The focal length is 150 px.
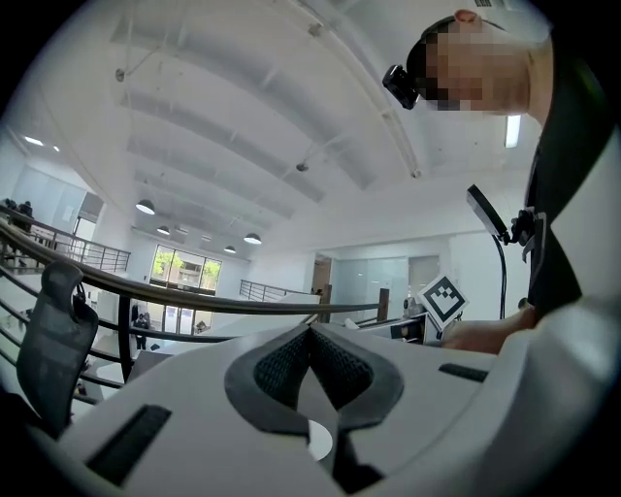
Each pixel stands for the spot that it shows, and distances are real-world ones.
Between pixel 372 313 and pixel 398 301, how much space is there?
0.937 meters

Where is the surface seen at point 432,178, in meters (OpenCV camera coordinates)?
(2.445, -1.438, 2.286)

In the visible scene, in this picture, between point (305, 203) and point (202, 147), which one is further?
point (305, 203)

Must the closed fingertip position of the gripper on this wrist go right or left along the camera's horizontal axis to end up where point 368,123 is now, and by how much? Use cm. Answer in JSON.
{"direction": "right", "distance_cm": 94.2}

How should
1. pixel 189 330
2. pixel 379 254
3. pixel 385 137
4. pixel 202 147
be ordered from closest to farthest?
pixel 385 137 < pixel 202 147 < pixel 379 254 < pixel 189 330

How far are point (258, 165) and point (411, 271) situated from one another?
5189 millimetres

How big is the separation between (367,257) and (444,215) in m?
3.210

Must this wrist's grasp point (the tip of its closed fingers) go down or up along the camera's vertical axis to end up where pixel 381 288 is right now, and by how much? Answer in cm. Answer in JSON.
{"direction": "down", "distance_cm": 70.4}

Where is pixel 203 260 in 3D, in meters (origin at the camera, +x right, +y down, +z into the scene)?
(-5.332, 0.561, 6.331)

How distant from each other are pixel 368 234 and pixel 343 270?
278.2 cm

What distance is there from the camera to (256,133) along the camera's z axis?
2422 millimetres

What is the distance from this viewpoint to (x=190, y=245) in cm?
527.2

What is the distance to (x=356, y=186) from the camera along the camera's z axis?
140.00 inches

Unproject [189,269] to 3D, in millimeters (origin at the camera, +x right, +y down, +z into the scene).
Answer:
(-5863, 972, 5903)

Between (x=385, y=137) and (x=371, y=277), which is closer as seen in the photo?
(x=385, y=137)

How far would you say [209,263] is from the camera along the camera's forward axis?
6398 mm

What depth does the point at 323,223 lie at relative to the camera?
4.130 metres

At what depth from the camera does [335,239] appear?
3707mm

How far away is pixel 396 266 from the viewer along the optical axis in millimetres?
4327

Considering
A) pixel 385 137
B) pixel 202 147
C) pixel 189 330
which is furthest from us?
pixel 189 330

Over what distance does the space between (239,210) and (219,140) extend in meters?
3.019

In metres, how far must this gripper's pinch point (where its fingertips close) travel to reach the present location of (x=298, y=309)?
1.104

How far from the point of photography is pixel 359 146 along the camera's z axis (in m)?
2.381

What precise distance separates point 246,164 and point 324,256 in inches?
159.87

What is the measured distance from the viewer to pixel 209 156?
2.951 metres

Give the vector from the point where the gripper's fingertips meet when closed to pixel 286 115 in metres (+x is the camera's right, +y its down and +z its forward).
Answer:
(-0.395, -2.200, 1.753)

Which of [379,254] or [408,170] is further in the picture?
[379,254]
